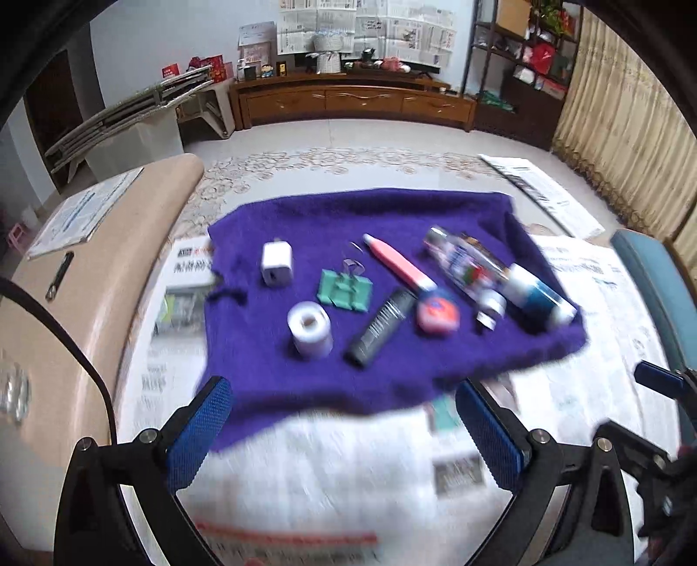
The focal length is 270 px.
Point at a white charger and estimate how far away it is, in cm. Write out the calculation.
Position in the image: (276, 263)
Edge pixels: (275, 241), (277, 287)
Size in pixels = √((277 - 275)² + (287 - 241)²) = 46 px
Actual size ≈ 4.2 cm
Distance = focal length · actual size / size in pixels = 270 · 4.2 / 46 = 24.7 cm
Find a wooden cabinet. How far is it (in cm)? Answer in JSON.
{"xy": [348, 99], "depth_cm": 149.6}
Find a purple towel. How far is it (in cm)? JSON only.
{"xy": [391, 209], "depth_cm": 29.3}
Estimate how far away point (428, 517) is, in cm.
13.8
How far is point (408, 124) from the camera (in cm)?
164.1
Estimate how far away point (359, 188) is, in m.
0.349
